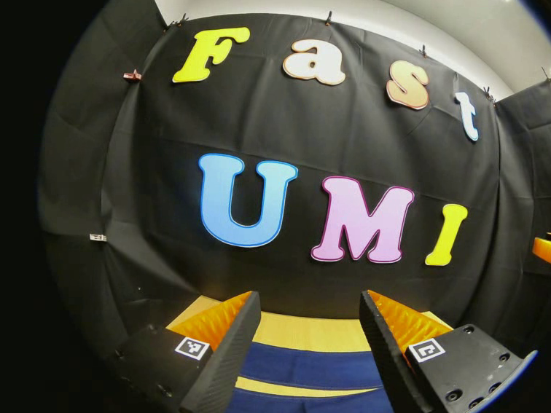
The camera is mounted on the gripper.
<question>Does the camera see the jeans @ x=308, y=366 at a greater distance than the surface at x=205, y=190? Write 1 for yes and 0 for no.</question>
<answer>0</answer>
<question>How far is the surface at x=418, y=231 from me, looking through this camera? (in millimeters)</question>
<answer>Depth: 724 mm.</answer>
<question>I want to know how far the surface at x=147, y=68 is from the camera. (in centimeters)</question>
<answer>Its depth is about 81.6 cm.</answer>
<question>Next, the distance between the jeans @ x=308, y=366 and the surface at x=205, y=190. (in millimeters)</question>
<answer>The distance is about 718 mm.</answer>
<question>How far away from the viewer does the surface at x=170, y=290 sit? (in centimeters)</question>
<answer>It's roughly 85.2 cm from the lens.</answer>
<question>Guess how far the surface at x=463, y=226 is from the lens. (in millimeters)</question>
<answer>715 mm, roughly.</answer>
